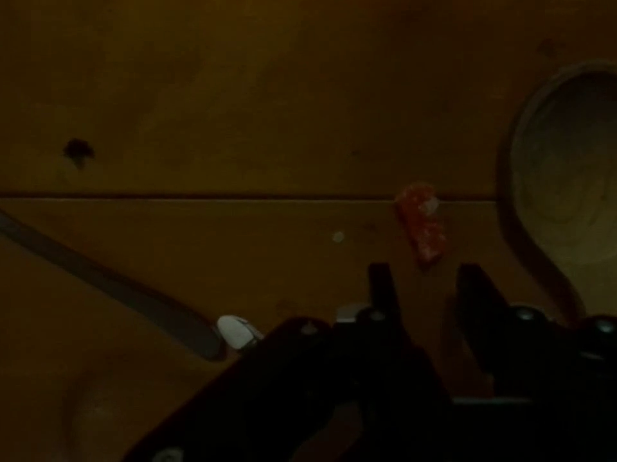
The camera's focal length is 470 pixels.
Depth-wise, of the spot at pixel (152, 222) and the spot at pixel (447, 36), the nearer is the spot at pixel (447, 36).
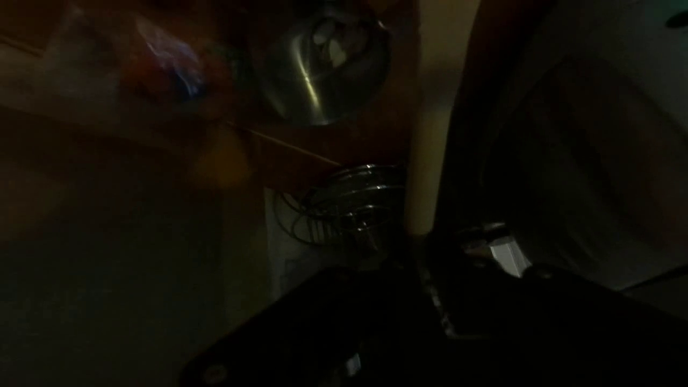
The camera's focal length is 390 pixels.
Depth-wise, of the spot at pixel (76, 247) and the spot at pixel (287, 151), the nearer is the spot at pixel (76, 247).
